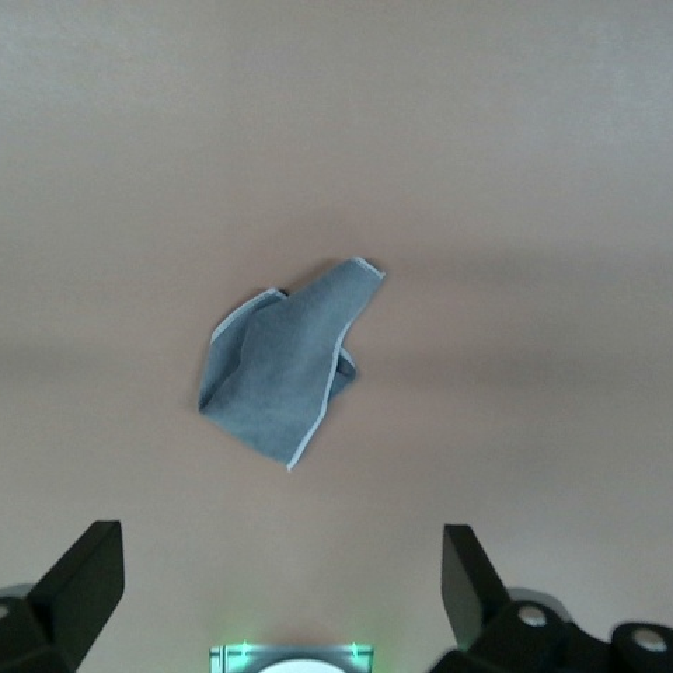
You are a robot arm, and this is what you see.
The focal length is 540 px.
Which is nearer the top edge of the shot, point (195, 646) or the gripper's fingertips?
The gripper's fingertips are closer to the top edge than point (195, 646).
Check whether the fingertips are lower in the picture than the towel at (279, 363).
Yes.
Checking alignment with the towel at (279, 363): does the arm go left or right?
Left, no doubt.
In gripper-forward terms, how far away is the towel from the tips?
Roughly 12.7 inches.
